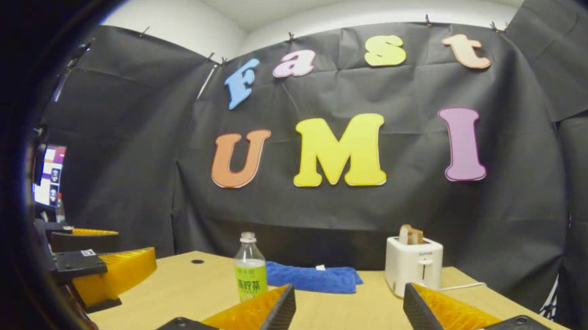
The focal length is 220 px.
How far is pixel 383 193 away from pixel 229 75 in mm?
1322

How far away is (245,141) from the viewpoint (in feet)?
3.489

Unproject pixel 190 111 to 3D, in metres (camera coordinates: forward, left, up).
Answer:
(1.336, 0.729, 0.422)

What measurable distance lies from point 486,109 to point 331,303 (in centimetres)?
90.9

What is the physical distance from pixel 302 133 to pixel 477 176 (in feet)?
2.308

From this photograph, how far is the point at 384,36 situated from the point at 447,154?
858mm

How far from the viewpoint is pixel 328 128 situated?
870mm

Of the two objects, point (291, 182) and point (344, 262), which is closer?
point (344, 262)

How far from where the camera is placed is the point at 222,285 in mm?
546

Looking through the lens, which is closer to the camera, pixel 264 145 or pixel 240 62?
pixel 264 145

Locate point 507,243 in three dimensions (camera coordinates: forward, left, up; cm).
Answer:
(40.7, -69.1, -28.1)

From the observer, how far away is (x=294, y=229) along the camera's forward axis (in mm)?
798

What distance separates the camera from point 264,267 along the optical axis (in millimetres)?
398

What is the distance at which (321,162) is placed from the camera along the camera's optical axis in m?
0.840

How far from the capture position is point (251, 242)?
16.16 inches

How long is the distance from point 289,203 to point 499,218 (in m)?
0.784

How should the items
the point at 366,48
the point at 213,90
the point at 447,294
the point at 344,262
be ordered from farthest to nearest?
the point at 213,90 → the point at 366,48 → the point at 344,262 → the point at 447,294

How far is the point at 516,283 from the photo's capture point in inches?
12.89

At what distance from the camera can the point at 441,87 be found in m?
0.680

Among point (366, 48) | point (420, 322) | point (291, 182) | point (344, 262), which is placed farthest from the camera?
point (366, 48)

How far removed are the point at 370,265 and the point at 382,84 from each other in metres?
0.838

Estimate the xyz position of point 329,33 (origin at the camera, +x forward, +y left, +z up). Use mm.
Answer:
(1128, -146, 947)

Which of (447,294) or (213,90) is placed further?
(213,90)
